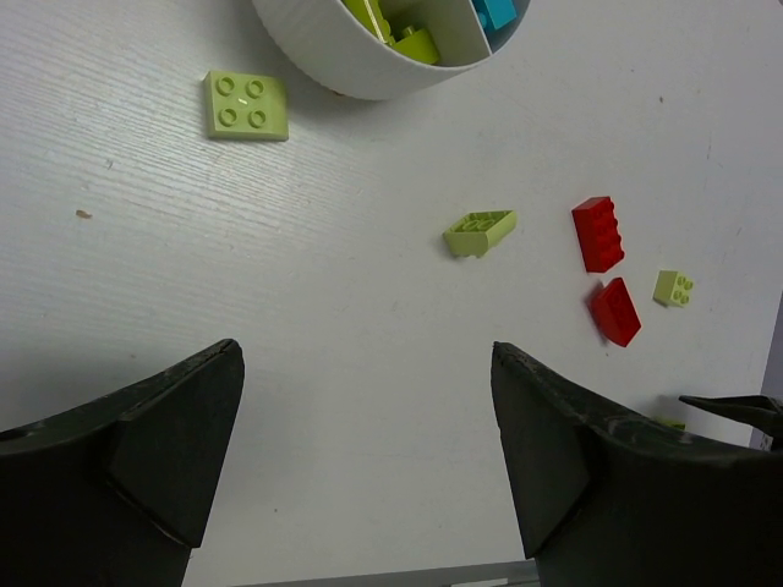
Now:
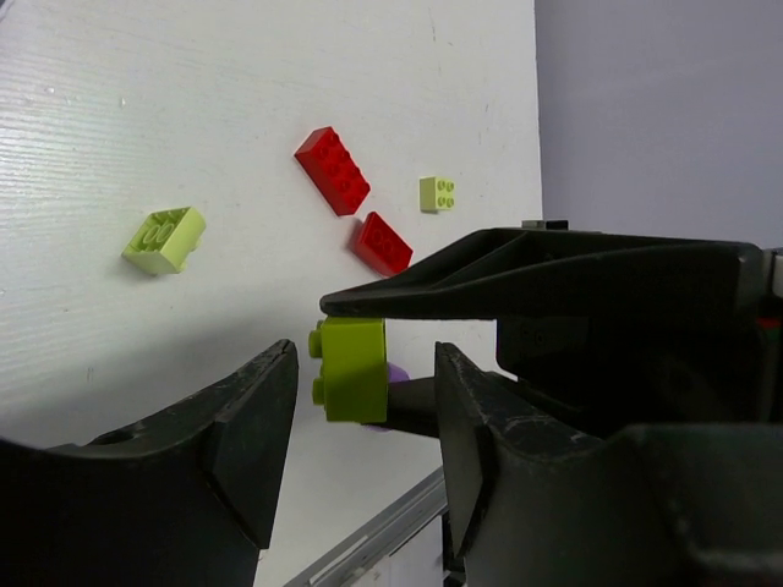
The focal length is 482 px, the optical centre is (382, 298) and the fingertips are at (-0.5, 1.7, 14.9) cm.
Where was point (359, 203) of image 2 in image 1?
[610, 266]
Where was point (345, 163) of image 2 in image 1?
[611, 229]
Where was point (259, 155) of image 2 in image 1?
[548, 201]
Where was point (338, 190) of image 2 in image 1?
[599, 248]
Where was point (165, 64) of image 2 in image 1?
[513, 117]
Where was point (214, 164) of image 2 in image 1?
[518, 195]
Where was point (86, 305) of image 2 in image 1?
[411, 258]
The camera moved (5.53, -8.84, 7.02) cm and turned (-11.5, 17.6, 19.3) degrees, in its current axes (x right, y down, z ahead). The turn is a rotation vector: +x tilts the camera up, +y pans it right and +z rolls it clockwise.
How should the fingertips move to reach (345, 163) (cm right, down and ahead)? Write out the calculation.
Match in image 1: (611, 229)
Lens distortion: small
With the camera's turn undone = (611, 229) rotated by (11.5, -17.6, -19.3) degrees = (409, 90)
Shift in y = 90 - 163 = -73 px
Pixels from centre = 90 - 298 = -208 px
Depth = (focal length · move down - pixels from centre · move ahead) / shift = (482 · (-8.84) - (-208) · 7.02) / (-73) = (-4260.88 - (-1460.16)) / (-73) = -2800.72 / (-73) = 38.4 cm
Right of the camera = (x - centre x) · depth / focal length = (345 - 382) · 38.4 / 482 = -2.9 cm
Down from the camera = (y - centre y) · depth / focal length = (163 - 298) · 38.4 / 482 = -10.8 cm
Offset = (right, down, depth) - fingertips = (-2.9, -10.8, 38.4) - (-0.5, 1.7, 14.9) = (-2.4, -12.5, 23.5) cm
Between the fingers? no
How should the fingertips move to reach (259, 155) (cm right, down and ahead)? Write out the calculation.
Match in image 1: (548, 201)
Lens distortion: small
With the camera's turn undone = (548, 201) rotated by (11.5, -17.6, -19.3) degrees = (344, 76)
Shift in x = 344 - 259 = 85 px
Pixels from centre = 344 - 382 = -38 px
Depth = (focal length · move right - pixels from centre · move ahead) / shift = (482 · 5.53 - (-38) · 7.02) / 85 = (2665.46 - (-266.76)) / 85 = 2932.22 / 85 = 34.5 cm
Right of the camera = (x - centre x) · depth / focal length = (259 - 382) · 34.5 / 482 = -8.8 cm
Down from the camera = (y - centre y) · depth / focal length = (155 - 298) · 34.5 / 482 = -10.2 cm
Offset = (right, down, depth) - fingertips = (-8.8, -10.2, 34.5) - (-0.5, 1.7, 14.9) = (-8.3, -11.9, 19.6) cm
Between the fingers? no
